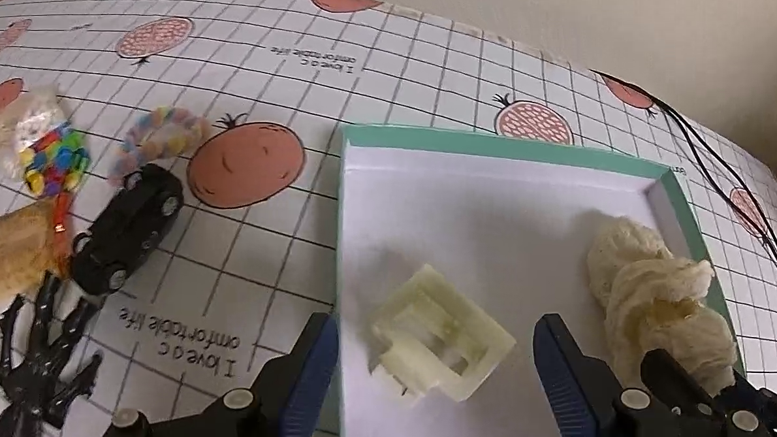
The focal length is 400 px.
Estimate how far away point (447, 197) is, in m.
0.230
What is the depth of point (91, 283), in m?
0.131
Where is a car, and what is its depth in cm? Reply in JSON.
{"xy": [128, 227], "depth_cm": 14.9}
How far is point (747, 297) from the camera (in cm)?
25.8
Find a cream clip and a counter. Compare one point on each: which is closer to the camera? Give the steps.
Cream clip: pixel (440, 340), depth ≈ 15.9 cm
Counter: pixel (279, 292), depth ≈ 18.0 cm
Comparison: 15.9 < 18.0
Closer: cream clip
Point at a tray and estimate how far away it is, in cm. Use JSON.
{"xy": [500, 145], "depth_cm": 23.1}
